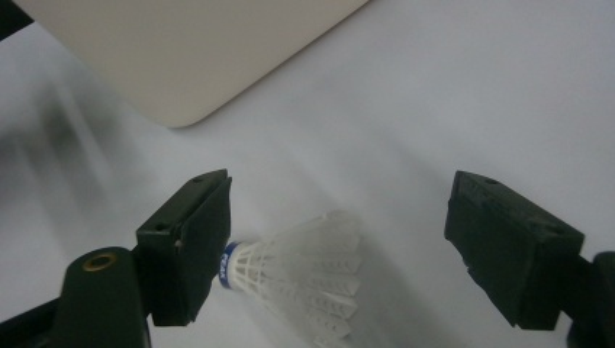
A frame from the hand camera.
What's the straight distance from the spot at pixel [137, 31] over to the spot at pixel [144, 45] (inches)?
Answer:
~0.4 inches
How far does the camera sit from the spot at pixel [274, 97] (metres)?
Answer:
~0.236 metres
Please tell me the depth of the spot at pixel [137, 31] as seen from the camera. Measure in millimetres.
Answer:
~155 millimetres
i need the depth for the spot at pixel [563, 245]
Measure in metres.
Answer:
~0.065 metres
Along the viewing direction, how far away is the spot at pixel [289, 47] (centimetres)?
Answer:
~23.0 centimetres
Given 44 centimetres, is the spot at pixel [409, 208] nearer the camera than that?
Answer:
yes
